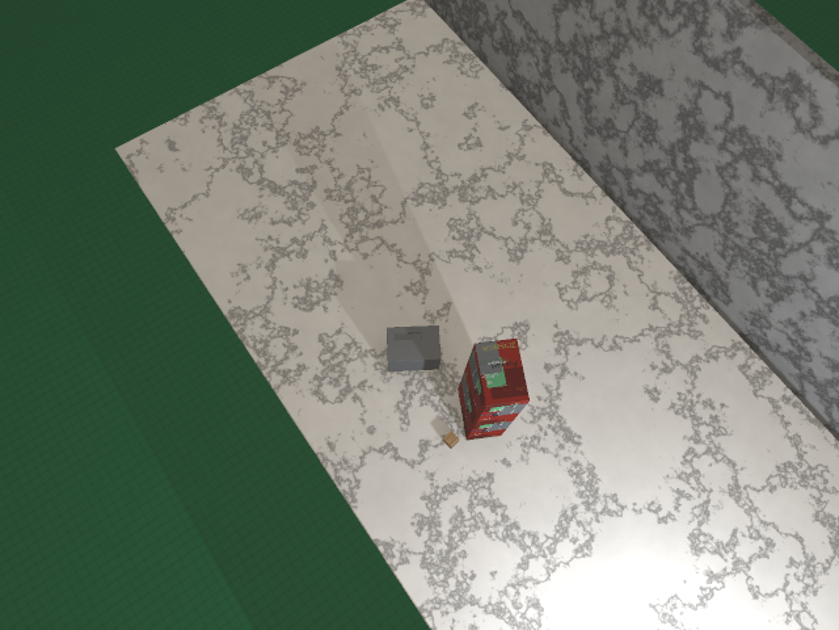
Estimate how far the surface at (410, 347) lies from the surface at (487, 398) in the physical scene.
25.5 centimeters
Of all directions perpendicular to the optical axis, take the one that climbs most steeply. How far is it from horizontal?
22 degrees
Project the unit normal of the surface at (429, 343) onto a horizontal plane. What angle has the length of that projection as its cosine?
90 degrees
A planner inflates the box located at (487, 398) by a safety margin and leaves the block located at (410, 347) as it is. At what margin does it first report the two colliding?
4.9 centimeters
